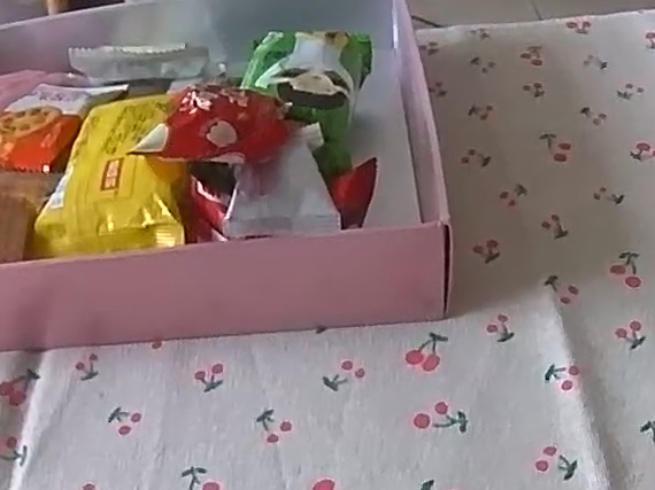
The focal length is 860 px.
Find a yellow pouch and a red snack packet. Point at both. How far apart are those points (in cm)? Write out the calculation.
Yellow pouch: pixel (118, 200), depth ~ 29.8 cm
Red snack packet: pixel (214, 122), depth ~ 29.0 cm
Difference in the image plane ~ 4.3 cm
Depth difference = 29.8 - 29.0 = 0.8 cm
Distance = sqrt(difference in the image plane**2 + depth difference**2) = sqrt(4.3**2 + 0.8**2) = 4.4 cm
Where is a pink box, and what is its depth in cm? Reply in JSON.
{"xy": [380, 272], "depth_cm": 28.8}
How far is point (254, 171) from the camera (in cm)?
29.4
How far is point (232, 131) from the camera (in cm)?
29.1
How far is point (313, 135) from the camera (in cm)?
32.0
